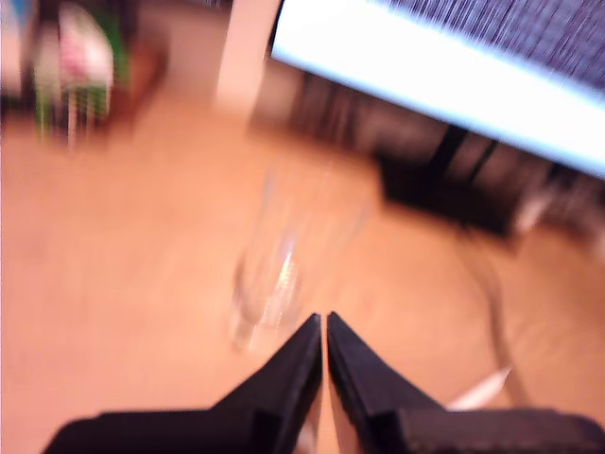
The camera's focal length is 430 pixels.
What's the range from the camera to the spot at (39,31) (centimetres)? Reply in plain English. Measured from the camera, the spot at (39,31) is 39.5cm away.
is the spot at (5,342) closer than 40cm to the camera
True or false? True
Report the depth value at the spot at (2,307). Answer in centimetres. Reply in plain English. From where the picture was taken, the spot at (2,307) is about 24.6cm away.
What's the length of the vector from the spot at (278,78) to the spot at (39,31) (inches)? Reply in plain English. As the crow flies, the spot at (278,78) to the spot at (39,31) is 10.6in.
